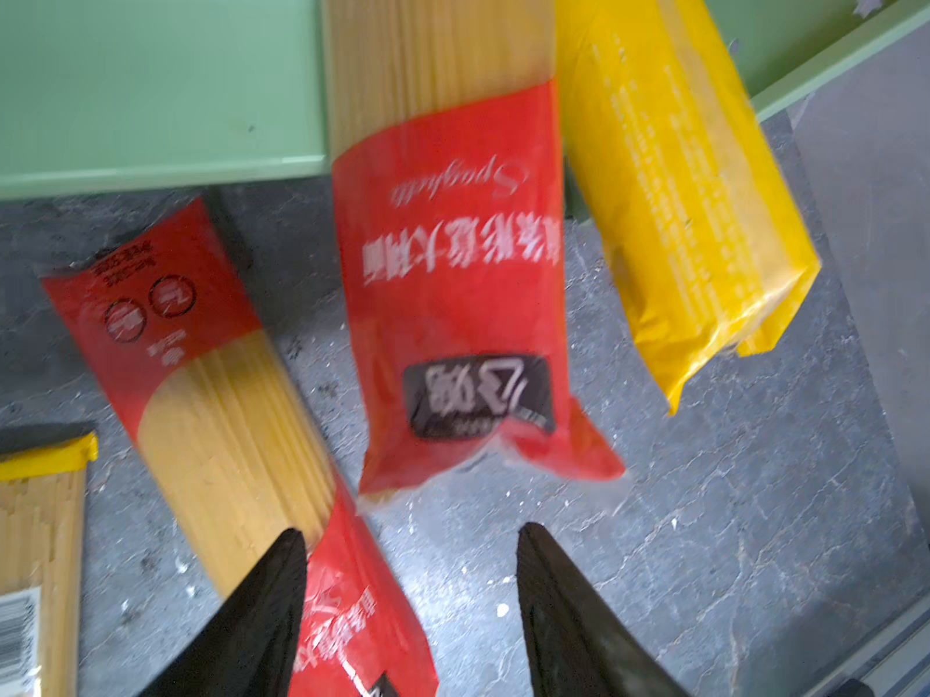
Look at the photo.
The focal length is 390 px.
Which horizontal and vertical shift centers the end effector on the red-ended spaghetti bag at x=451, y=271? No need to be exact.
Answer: right 1 centimetre and up 6 centimetres
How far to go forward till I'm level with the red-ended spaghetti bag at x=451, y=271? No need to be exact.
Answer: 3 centimetres
